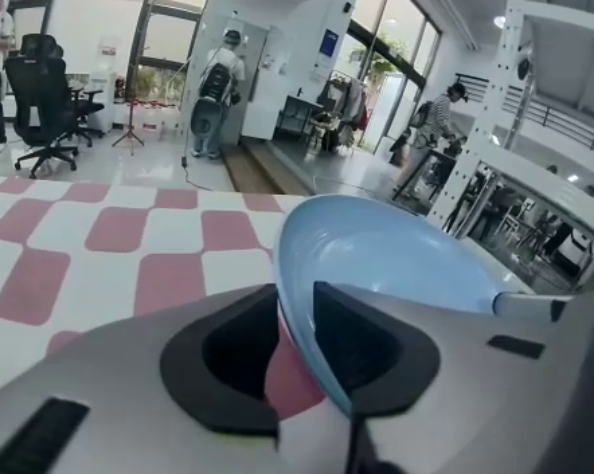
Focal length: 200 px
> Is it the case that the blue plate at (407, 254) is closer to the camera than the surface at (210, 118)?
yes
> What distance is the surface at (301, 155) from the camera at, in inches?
The depth is 108.2 inches.
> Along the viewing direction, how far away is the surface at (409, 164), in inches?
It's about 84.6 inches away.
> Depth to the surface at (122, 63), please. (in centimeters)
It's roughly 165.0 centimeters from the lens.
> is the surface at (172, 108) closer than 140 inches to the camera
yes
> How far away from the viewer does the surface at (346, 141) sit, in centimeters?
The depth is 395.6 centimeters.
